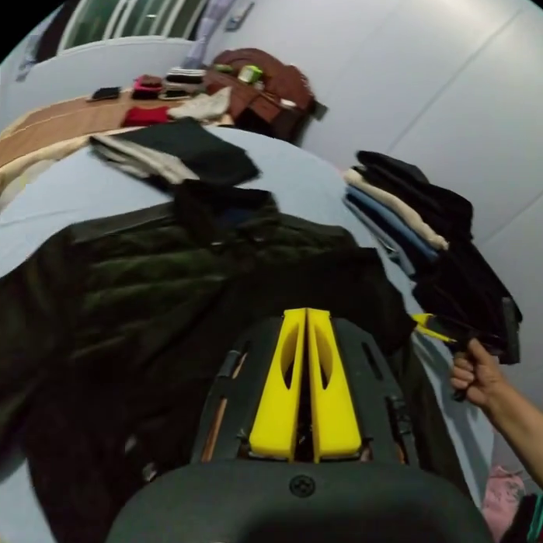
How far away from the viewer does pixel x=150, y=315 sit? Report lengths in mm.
Close to 211 millimetres.
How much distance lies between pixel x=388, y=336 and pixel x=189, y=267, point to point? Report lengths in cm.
Approximately 30.9 centimetres.
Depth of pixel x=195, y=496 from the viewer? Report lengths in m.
I'd say 0.033 metres.
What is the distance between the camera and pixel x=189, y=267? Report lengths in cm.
I'd estimate 26.5 centimetres.
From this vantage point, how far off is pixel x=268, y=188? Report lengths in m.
I'd estimate 0.478 metres.
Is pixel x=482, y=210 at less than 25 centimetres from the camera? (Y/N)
N.
